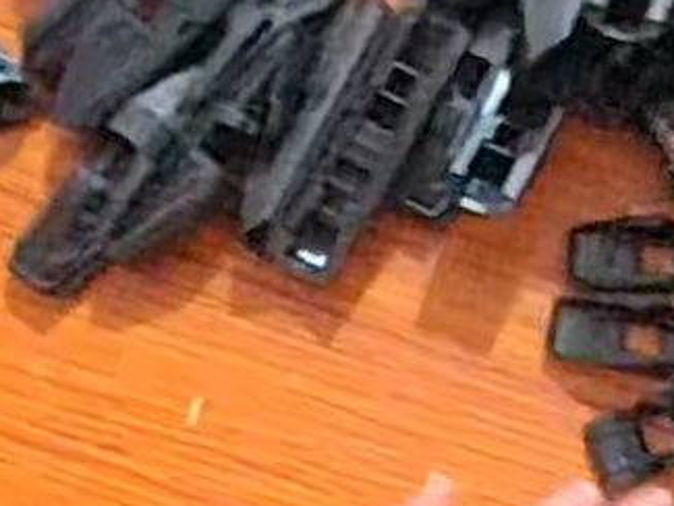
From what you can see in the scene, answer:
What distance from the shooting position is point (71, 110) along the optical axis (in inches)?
14.85

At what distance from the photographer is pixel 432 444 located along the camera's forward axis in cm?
36.0

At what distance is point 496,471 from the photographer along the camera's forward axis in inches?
13.91

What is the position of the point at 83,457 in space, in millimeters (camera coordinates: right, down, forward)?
(-61, 50, 373)

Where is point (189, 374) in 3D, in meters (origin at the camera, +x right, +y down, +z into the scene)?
(-0.036, 0.030, 0.373)

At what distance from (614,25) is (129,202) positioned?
0.418ft

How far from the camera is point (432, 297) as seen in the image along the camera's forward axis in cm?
37.0

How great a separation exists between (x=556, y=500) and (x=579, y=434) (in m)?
0.02

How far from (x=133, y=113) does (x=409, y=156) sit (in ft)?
0.23

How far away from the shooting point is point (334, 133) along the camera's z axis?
0.36m

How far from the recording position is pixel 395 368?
0.37 metres

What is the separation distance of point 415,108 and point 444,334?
0.06 m

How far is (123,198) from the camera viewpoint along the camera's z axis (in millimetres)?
366

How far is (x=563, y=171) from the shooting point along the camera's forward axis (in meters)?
0.37

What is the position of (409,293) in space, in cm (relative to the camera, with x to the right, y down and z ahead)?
(1.9, 1.0, 37.1)

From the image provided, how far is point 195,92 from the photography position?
1.204ft
